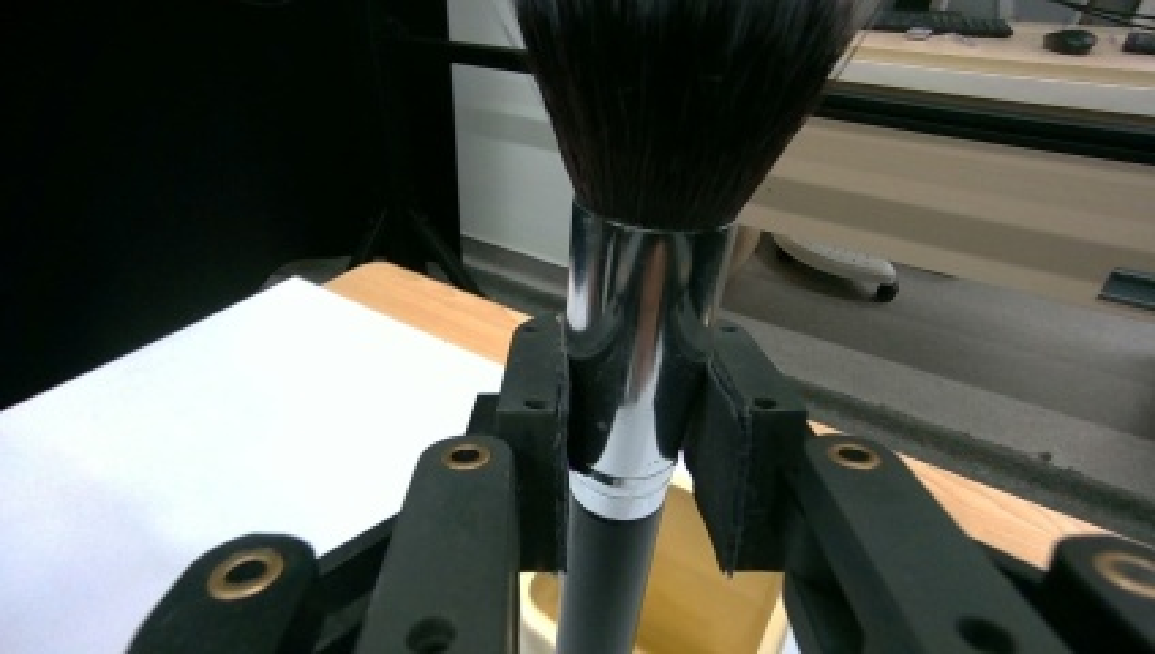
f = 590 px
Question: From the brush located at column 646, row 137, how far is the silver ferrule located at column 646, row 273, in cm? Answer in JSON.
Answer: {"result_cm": 1.8}

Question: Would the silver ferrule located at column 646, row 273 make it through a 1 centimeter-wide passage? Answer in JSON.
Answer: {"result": false}

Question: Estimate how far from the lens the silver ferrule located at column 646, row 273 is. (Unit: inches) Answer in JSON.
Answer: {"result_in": 3.0}

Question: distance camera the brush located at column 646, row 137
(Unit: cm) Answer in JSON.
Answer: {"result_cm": 6.4}

